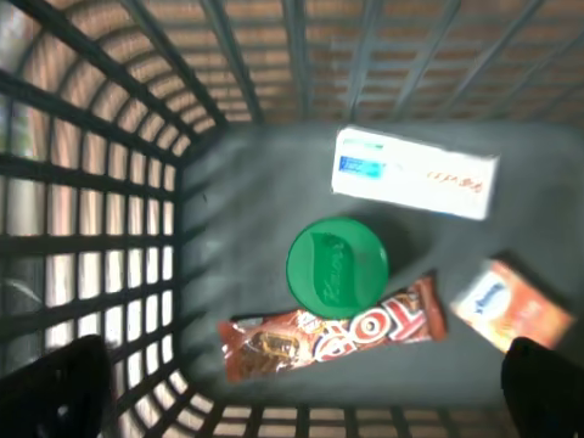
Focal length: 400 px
the surface at (4, 286) vs the white box at (415, 173) farther ... The white box at (415, 173)
the surface at (310, 166) depth from viewpoint ... 34 cm
the surface at (74, 263) vs the surface at (473, 279) nearer ... The surface at (74, 263)
the surface at (241, 404) depth ... 32 cm
